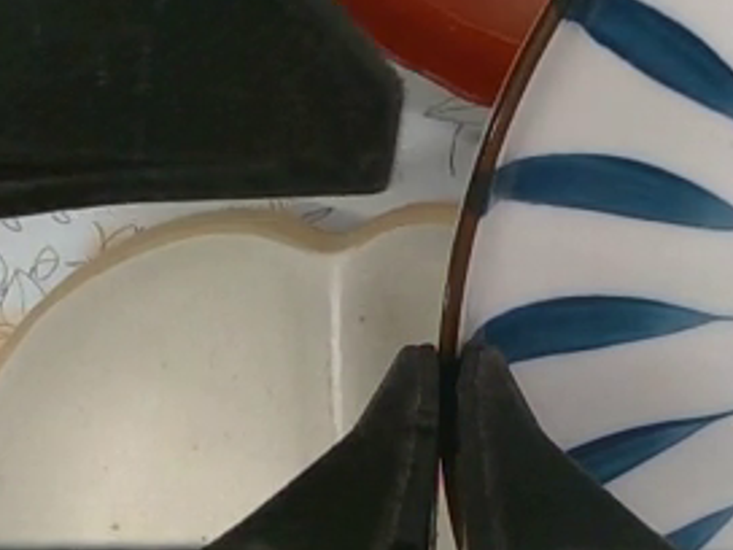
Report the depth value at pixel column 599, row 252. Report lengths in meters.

Pixel column 599, row 252 sits about 0.147 meters away.

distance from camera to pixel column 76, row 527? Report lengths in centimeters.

It's 27.9 centimeters away.

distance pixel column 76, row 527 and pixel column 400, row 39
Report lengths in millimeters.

Straight line: 151 millimeters.

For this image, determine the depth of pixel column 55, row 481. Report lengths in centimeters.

That's 27.1 centimeters.

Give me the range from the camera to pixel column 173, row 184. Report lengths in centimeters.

About 10.1 centimeters from the camera.

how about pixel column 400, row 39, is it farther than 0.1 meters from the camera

Yes.

